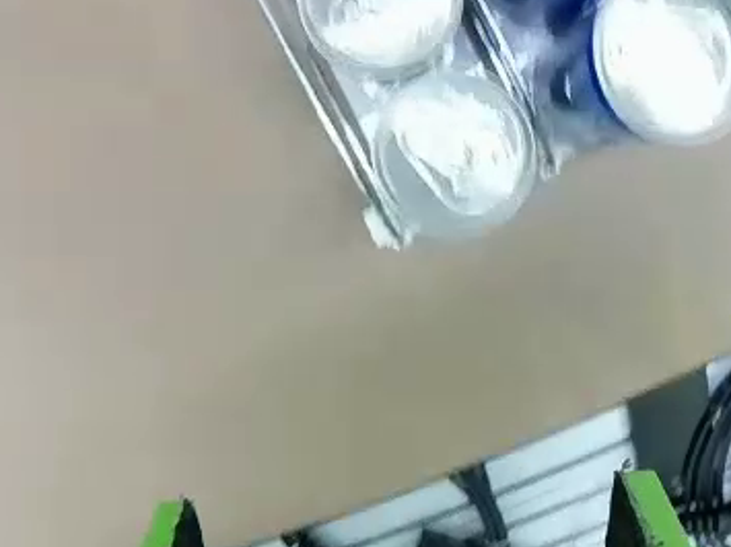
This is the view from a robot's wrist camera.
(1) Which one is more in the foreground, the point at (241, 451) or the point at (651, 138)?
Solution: point at (651, 138)
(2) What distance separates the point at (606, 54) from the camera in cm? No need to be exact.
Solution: 21
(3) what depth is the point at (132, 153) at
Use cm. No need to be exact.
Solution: 37
